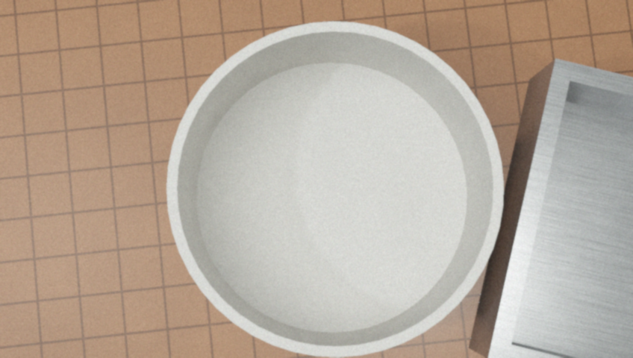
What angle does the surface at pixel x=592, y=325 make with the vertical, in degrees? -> approximately 90°
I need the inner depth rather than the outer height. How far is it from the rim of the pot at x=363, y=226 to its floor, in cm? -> approximately 4 centimetres
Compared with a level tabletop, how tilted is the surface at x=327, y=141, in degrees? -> approximately 0°
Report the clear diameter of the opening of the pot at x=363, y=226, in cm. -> approximately 10 centimetres
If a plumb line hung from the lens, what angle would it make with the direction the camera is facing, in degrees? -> approximately 5°
